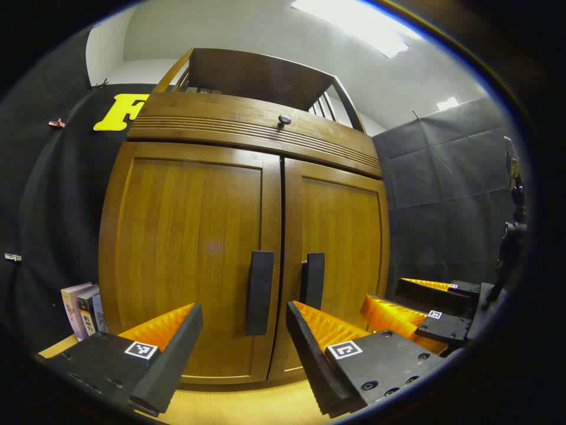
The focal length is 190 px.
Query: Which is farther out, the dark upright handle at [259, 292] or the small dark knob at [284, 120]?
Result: The small dark knob.
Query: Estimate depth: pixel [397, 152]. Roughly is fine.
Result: 1095 millimetres.
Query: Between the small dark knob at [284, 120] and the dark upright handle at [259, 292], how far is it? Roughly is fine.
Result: 340 millimetres.
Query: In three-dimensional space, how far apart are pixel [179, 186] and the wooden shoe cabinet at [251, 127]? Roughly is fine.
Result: 183 millimetres.
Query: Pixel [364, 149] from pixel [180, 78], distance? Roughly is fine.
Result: 643 millimetres.
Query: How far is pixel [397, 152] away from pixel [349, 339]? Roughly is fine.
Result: 1394 millimetres.
